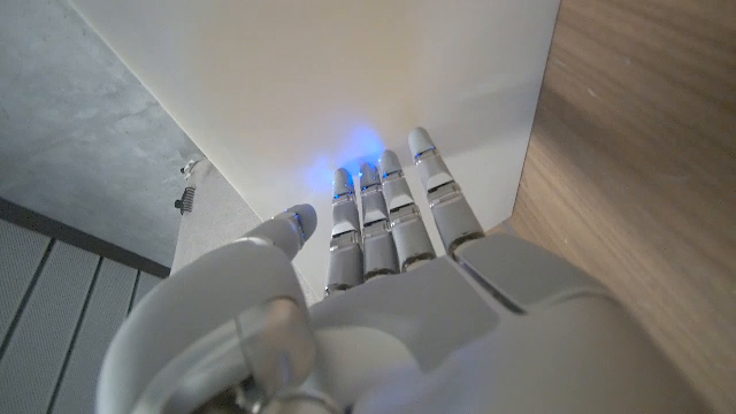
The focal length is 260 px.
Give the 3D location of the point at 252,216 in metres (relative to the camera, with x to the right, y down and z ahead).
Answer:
(-0.363, 0.011, 0.852)

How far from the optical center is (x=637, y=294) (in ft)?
0.577

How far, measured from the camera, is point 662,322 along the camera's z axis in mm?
164

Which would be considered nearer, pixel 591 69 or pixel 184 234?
pixel 591 69

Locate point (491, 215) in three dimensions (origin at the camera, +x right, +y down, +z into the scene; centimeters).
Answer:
(14.8, 0.3, 29.5)

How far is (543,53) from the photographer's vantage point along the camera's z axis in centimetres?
18.1

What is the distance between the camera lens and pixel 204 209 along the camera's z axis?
3.045 ft

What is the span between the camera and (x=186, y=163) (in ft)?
3.666

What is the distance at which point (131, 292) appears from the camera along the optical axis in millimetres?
1339

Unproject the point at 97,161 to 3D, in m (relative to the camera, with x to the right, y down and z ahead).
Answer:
(-1.043, -0.186, 1.014)

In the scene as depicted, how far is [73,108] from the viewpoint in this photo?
860 mm

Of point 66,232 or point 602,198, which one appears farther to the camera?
point 66,232

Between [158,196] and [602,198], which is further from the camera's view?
[158,196]

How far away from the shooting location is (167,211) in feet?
4.214

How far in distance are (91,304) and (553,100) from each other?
5.698 feet

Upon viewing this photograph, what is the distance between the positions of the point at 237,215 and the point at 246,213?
0.034 meters

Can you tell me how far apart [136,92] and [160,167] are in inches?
12.38

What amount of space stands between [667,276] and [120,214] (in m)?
1.726

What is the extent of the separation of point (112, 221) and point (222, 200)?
0.790 m

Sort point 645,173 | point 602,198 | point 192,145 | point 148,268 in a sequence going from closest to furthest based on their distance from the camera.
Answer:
point 645,173 → point 602,198 → point 192,145 → point 148,268

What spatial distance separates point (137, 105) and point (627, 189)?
1.251 metres

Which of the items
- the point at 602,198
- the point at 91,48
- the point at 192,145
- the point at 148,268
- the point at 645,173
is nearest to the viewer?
the point at 645,173

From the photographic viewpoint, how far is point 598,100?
0.528 ft
